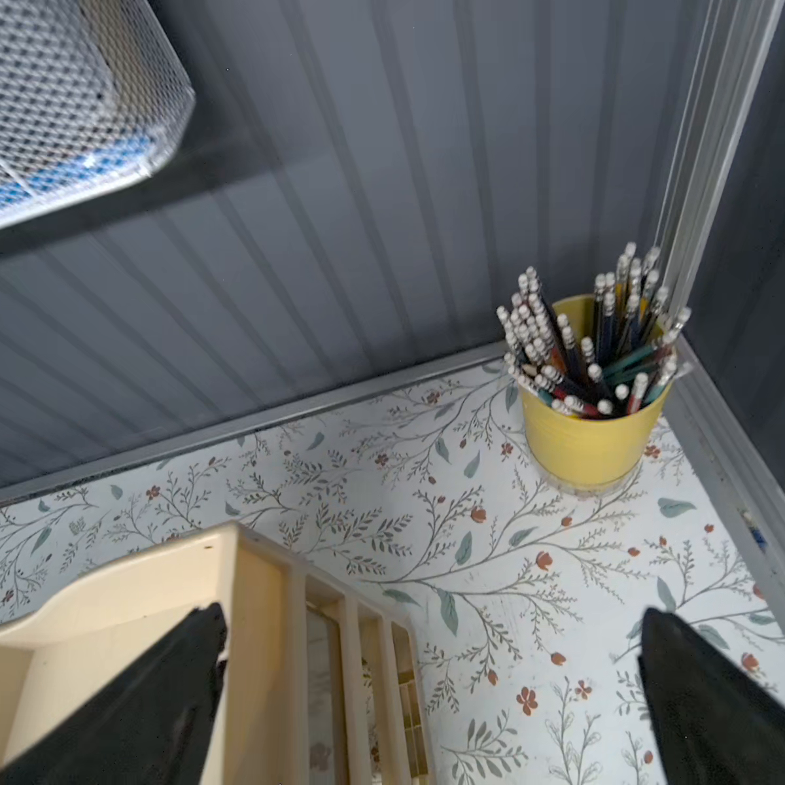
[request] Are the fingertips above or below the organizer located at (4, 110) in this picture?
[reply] The fingertips appear below the organizer located at (4, 110) in the picture.
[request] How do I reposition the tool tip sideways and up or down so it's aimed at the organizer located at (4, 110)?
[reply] Slide 8.3 inches to the left and 4.1 inches up.
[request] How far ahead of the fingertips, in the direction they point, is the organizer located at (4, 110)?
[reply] The organizer located at (4, 110): 7.0 inches.
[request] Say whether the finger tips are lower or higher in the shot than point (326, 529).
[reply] The finger tips are lower in the shot.
